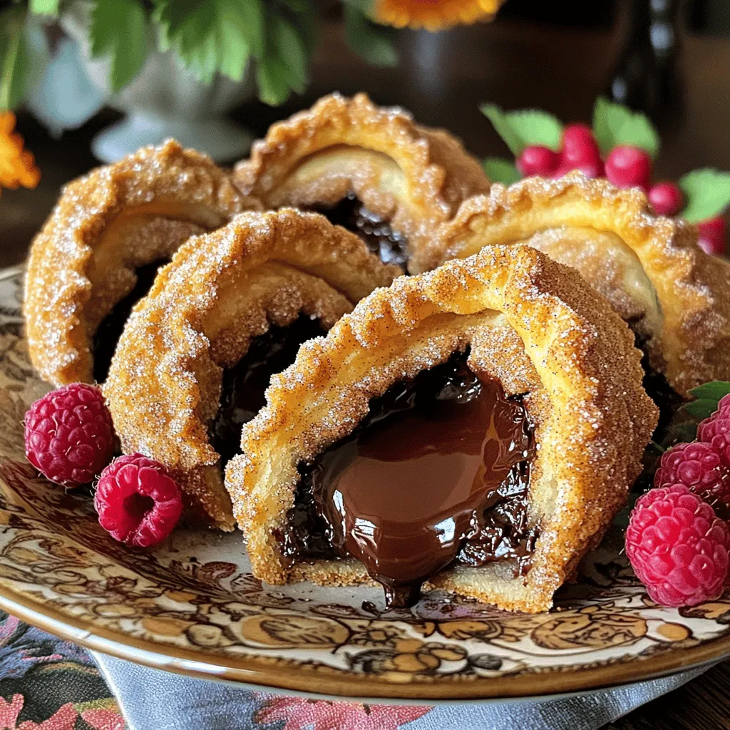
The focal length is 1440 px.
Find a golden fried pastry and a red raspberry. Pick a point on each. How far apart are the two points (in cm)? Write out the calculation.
Golden fried pastry: at (448, 435), depth ≈ 28.5 cm
Red raspberry: at (69, 434), depth ≈ 30.3 cm
Difference in the image plane ≈ 7.9 cm
Depth difference = 30.3 - 28.5 = 1.8 cm
Total distance = √(difference in the image plane² + depth difference²) = √(7.9² + 1.8²) = 8.1 cm
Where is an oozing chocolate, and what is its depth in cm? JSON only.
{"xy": [422, 482], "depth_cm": 28.0}
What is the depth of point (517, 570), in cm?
27.8
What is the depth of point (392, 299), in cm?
28.0
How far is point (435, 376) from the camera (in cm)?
28.9
